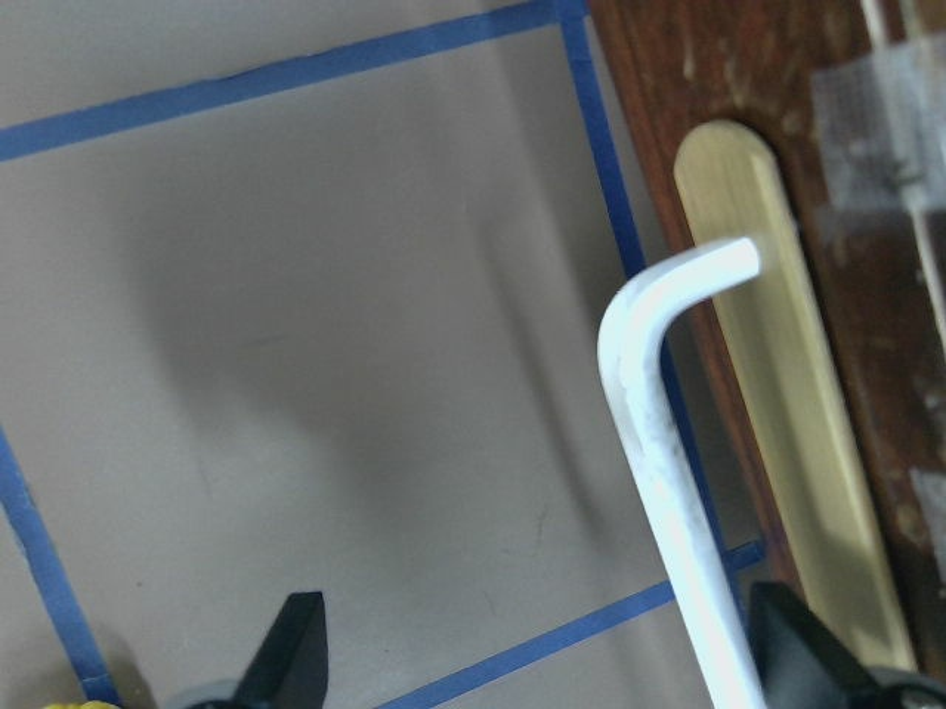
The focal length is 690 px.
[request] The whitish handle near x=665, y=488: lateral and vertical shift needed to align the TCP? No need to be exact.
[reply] 2 cm to the right and 4 cm up in the gripper's frame.
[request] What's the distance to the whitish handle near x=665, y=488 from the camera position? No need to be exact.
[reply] Maybe 12 cm.
